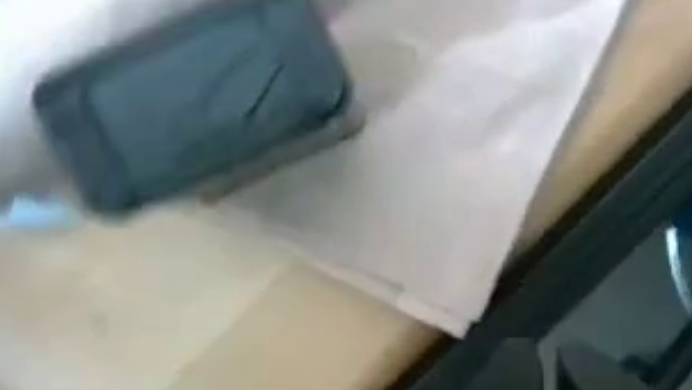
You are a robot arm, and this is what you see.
- camera-to-spot at pixel (67, 242) distance (cm): 24.6
- the spot at pixel (441, 144) depth (from camera) (cm): 22.4
- the spot at pixel (638, 90) depth (cm): 23.4
- the spot at pixel (240, 375) z distance from camera (cm): 25.3
